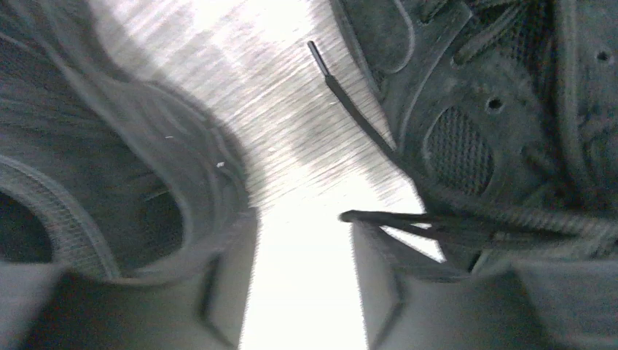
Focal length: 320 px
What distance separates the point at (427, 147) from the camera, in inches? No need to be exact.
Maybe 4 inches.
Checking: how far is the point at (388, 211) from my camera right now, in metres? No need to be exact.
About 0.17 metres from the camera.
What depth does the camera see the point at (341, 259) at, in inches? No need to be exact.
Somewhere near 8 inches.
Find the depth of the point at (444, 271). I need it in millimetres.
That's 74 millimetres.
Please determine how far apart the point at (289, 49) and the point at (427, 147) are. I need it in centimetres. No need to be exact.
It's about 10 centimetres.
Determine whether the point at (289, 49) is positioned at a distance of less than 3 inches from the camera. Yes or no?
No.
